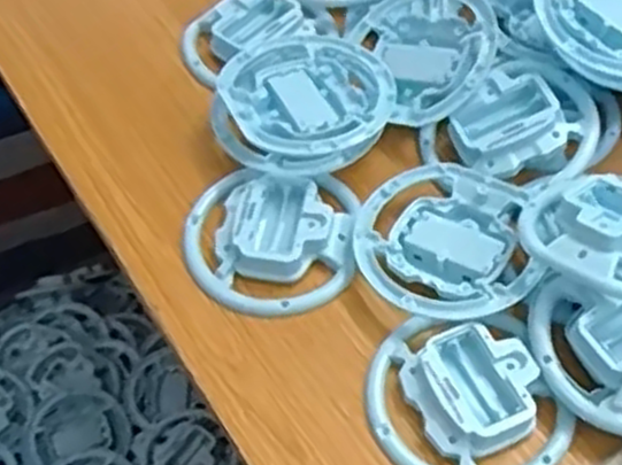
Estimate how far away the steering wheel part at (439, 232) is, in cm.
47.8
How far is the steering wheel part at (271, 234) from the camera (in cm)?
48.8
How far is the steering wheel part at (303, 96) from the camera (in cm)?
52.4
